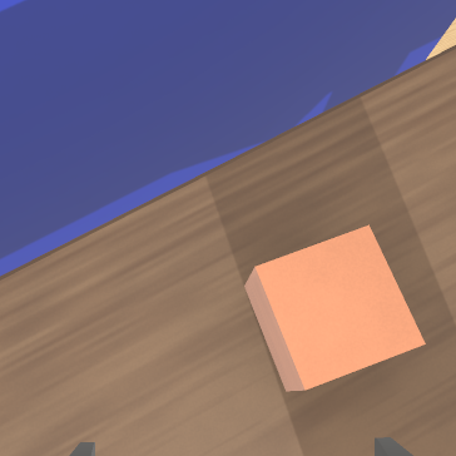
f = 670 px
**Which way, up or down in the wrist camera picture, should the jaws move so they point straight at pixel (28, 29)? Answer in a sentence.**
Pointing the TCP at pixel (28, 29) means moving it in the image up.

**Give me the in-plane correction for aiming the gripper at the cube. Answer in a sentence.**
The sideways and vertical offset from the gripper's axis to the cube is 1.4 in to the right and 0.1 in up.

**Given the gripper's current pointing direction, how far ahead of the fingertips is the cube? Answer in a sentence.**
The gripper's remaining advance to be level with the cube is 3.1 in.

**Relative to my gripper, is pixel (28, 29) on the left or the right? Answer in a sentence.**
To bring the tool in line with pixel (28, 29), nudge it left.

**Along the gripper's pointing direction, would pixel (313, 383) lie beyond a 7 in advance? (Y/N)**
N

